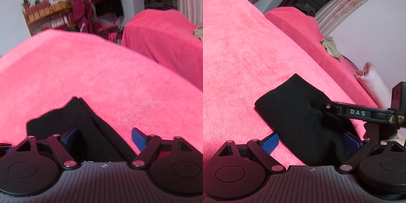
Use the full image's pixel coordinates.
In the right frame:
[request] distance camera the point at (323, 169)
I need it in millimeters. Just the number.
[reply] 59
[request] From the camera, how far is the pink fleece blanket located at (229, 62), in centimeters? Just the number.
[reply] 15.8
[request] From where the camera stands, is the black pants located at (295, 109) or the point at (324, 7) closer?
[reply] black pants located at (295, 109)
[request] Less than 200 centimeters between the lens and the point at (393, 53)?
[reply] Yes
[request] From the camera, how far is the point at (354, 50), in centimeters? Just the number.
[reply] 121.5
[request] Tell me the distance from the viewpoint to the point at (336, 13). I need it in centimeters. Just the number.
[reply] 105.6
